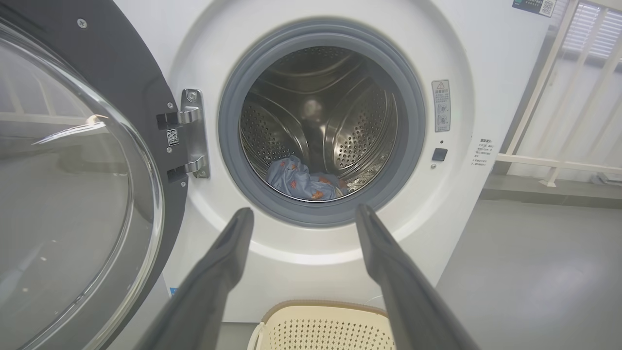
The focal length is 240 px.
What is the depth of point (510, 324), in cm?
59.2
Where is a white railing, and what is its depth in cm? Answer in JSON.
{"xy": [566, 140], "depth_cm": 123.3}
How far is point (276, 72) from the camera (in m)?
0.628
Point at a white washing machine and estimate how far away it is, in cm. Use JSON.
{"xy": [396, 91], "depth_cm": 36.2}
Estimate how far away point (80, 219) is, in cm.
24.0
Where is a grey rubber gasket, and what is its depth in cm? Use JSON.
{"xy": [340, 33], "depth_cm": 31.6}
